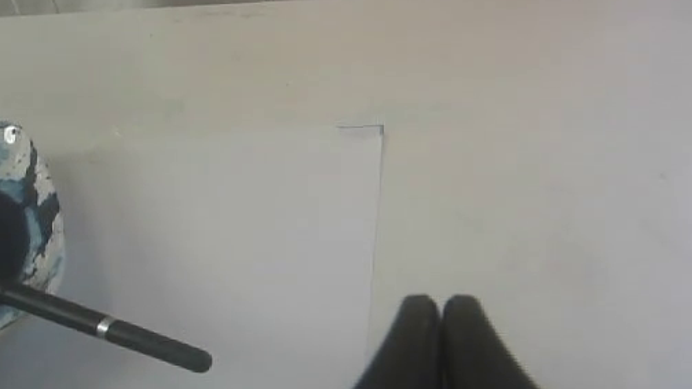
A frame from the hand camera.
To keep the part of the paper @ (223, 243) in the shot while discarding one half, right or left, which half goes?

Right

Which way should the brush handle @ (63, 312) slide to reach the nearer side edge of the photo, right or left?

Left

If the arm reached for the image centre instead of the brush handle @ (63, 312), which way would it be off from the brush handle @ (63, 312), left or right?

Right

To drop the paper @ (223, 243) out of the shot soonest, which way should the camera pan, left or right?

Right

